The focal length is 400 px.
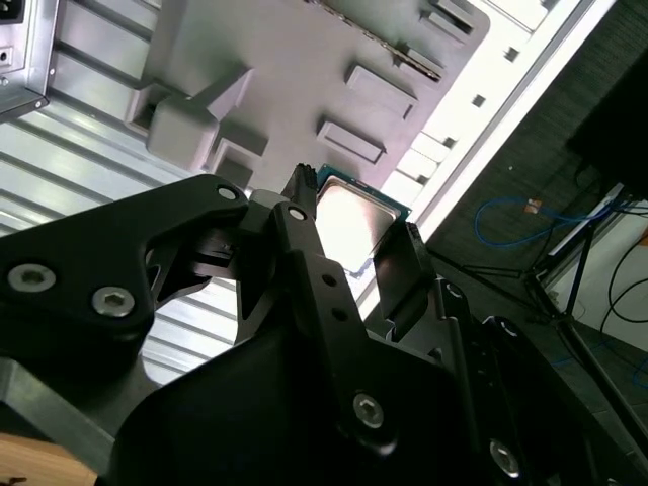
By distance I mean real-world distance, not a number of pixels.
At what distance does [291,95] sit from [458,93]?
135 mm

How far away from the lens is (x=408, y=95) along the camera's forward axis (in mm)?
309

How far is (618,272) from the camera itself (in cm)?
129.6

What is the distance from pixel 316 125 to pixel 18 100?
226mm

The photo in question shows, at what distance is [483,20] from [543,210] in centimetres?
120.7

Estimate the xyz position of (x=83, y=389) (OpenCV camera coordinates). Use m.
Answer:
(-0.037, 0.023, 0.061)

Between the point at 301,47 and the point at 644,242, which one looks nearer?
the point at 301,47

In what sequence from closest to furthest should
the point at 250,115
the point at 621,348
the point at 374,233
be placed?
the point at 374,233 → the point at 250,115 → the point at 621,348

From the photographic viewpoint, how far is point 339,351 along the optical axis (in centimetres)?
7.2

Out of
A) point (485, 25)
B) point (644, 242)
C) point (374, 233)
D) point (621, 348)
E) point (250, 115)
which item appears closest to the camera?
point (374, 233)

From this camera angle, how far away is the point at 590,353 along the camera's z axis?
1.056 m

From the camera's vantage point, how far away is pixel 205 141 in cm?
19.8

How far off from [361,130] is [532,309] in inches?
49.05

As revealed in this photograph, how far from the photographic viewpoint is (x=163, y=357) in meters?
0.495

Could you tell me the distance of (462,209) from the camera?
133.2 cm

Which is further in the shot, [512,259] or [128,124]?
[512,259]

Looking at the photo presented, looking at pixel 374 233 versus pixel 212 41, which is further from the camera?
pixel 212 41

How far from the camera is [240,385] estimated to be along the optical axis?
66mm

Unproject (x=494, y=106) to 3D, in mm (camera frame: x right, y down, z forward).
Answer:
(141, -111, 328)

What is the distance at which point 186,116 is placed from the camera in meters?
0.192

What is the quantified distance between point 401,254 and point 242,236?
61 mm

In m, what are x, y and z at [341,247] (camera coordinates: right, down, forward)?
(0.007, 0.003, 0.153)

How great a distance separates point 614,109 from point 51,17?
53.16 inches
